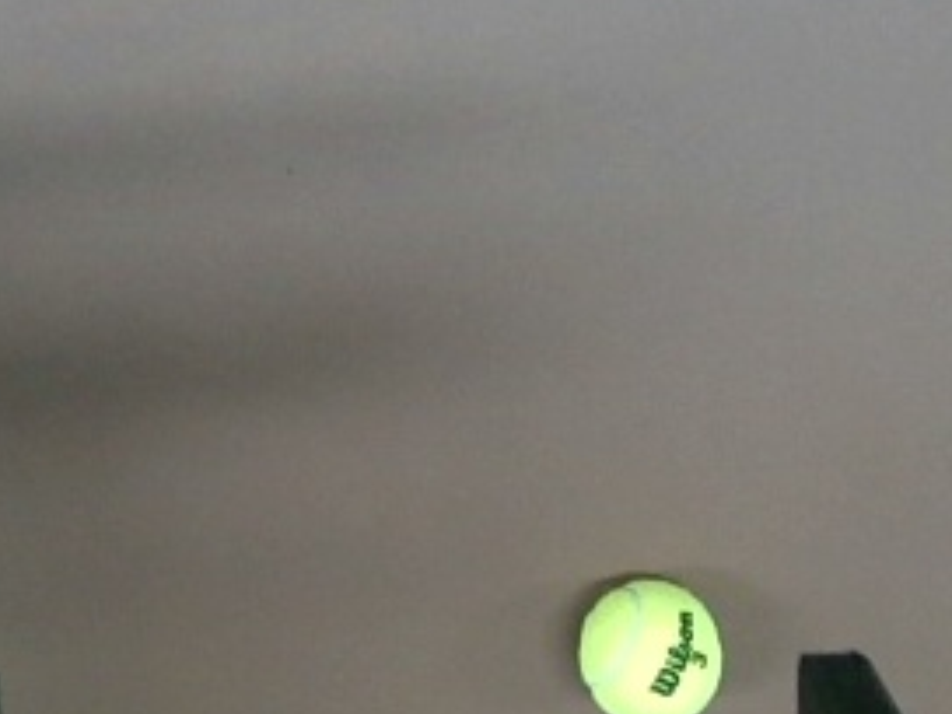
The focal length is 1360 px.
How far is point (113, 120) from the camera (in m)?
0.639
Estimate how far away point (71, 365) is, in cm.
66.5
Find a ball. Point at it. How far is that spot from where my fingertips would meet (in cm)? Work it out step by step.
Where the fingertips would meet: pixel (402, 677), depth ~ 16.4 cm
Ball: pixel (649, 652), depth ~ 63.1 cm
Forward = object depth - fingertip depth = 63.1 - 16.4 = 46.7 cm
Right of the fingertips ~ 8.4 cm
Down from the fingertips ~ 15.9 cm
Total distance = sqrt(forward**2 + right**2 + down**2) = sqrt(46.7**2 + 8.4**2 + 15.9**2) = 50.0 cm
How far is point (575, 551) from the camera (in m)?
0.678
